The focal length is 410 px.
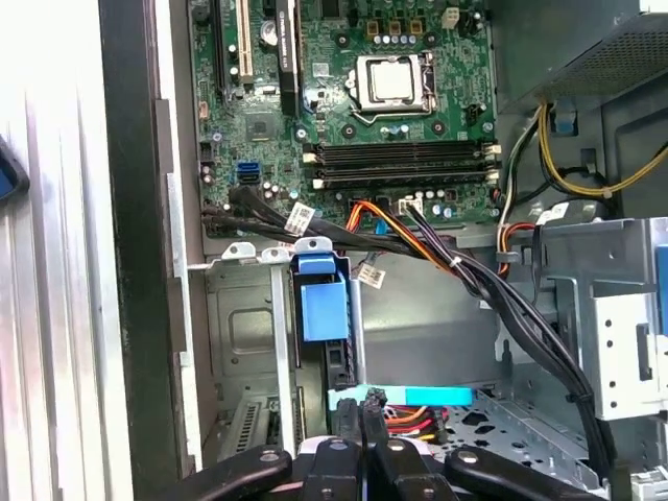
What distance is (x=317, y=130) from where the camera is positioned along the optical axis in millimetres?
331

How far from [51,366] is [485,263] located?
367 mm

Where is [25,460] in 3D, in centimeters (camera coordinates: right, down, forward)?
(-24.6, 16.4, 32.6)

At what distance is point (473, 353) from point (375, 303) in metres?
0.099

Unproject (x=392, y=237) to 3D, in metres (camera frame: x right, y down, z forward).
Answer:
(0.041, -0.012, 0.290)

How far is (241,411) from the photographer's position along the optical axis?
0.310 metres

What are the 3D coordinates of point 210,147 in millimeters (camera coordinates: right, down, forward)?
(-96, -83, 319)

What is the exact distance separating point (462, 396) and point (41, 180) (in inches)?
13.66

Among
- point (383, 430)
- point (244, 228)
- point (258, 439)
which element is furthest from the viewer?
point (244, 228)

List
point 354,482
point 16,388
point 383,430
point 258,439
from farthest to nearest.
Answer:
point 16,388, point 258,439, point 383,430, point 354,482

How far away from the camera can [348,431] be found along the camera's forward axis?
5.28 inches

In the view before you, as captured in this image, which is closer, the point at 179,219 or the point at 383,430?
the point at 383,430

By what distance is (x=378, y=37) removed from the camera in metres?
0.334

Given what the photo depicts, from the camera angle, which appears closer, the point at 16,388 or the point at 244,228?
the point at 244,228

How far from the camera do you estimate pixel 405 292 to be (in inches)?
14.03

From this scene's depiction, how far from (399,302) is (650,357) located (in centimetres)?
18.4

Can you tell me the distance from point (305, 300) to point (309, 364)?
32mm

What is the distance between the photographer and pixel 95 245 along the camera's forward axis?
0.330 m

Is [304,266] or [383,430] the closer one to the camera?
[383,430]

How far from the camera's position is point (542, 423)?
29.3cm

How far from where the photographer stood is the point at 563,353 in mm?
241

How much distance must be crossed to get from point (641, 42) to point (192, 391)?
0.311 meters

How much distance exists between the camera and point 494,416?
0.308 m
